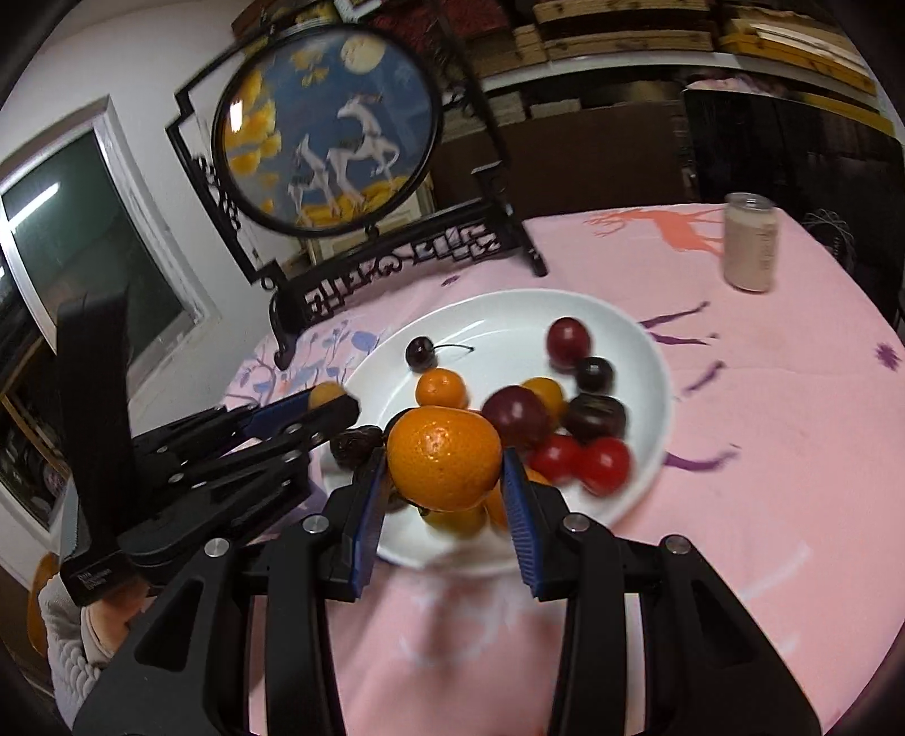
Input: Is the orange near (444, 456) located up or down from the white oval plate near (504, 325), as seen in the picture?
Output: down
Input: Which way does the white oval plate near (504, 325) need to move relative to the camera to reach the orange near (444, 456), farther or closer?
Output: closer
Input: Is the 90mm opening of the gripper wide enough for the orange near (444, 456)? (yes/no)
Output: yes
